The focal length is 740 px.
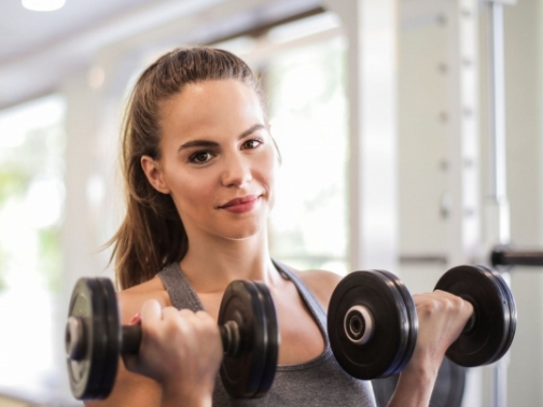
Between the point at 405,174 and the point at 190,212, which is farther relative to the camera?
the point at 405,174

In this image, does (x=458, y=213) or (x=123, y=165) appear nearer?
(x=123, y=165)

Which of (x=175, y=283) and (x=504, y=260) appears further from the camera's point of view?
(x=504, y=260)

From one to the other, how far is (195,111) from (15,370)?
5470 millimetres

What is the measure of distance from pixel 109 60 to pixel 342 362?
7.18 ft

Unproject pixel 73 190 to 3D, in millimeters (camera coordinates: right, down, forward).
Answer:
(-1565, -107, 5872)

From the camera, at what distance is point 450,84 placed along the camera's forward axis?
230cm

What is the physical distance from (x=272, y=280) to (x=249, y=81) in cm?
35

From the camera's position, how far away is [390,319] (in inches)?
41.9

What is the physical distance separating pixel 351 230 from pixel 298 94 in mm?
2326

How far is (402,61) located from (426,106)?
278 mm

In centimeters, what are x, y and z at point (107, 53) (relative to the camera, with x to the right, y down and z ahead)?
(-67, -61, 302)

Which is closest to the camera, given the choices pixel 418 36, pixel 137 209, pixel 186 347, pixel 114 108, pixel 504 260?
pixel 186 347

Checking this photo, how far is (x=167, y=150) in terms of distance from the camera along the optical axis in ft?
3.90

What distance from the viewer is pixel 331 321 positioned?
1.16 meters

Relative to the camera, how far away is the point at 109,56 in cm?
301

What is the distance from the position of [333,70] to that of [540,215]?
149cm

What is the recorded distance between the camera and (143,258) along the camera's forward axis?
1339 mm

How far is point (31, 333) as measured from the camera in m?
6.39

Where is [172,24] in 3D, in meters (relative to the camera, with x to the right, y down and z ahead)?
(-0.36, -0.65, 2.67)

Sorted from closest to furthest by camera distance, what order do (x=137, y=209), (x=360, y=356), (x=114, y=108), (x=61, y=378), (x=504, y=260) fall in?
(x=360, y=356)
(x=137, y=209)
(x=504, y=260)
(x=114, y=108)
(x=61, y=378)

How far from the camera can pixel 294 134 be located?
4.25 metres

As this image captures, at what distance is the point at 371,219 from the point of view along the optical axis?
2.04m
